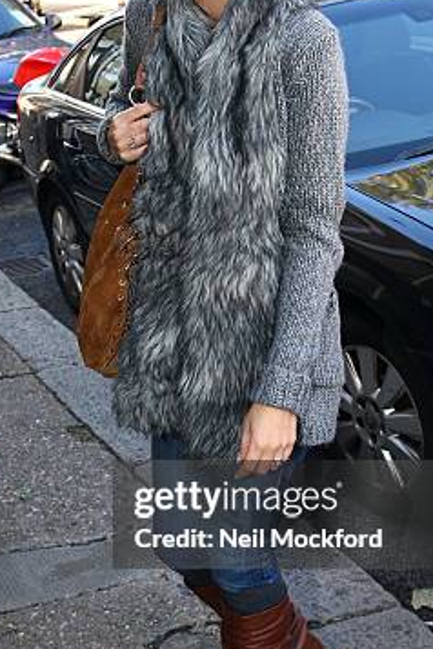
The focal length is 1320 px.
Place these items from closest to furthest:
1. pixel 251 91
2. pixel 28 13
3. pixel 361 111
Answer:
pixel 251 91 < pixel 361 111 < pixel 28 13

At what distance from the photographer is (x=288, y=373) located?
2.29 meters

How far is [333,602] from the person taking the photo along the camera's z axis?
11.7 ft

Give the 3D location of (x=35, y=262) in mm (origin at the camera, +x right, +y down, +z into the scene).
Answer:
(-1112, -380, 8065)

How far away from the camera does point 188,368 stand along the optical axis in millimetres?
2407

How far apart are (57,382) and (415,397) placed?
81.4 inches

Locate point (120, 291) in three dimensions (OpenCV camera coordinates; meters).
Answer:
(-0.19, -0.06, 2.56)

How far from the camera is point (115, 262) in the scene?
2.56 meters

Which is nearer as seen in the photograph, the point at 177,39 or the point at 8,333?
the point at 177,39

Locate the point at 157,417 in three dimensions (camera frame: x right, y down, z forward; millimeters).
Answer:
(-112, 175, 2481)

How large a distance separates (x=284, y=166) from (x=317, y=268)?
19 cm

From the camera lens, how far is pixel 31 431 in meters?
4.93

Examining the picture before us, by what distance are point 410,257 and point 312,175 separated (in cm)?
143

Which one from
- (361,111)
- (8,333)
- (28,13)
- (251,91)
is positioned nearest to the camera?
(251,91)

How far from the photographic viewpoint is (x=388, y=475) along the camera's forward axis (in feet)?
13.1

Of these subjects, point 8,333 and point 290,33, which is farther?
point 8,333

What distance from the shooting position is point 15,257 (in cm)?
824

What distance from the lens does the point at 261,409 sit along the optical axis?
2.31m

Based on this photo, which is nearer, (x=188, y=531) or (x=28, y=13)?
(x=188, y=531)

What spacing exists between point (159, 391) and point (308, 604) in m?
1.33

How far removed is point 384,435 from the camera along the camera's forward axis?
156 inches

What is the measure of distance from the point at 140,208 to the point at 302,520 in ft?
6.55

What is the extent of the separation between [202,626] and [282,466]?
43.0 inches
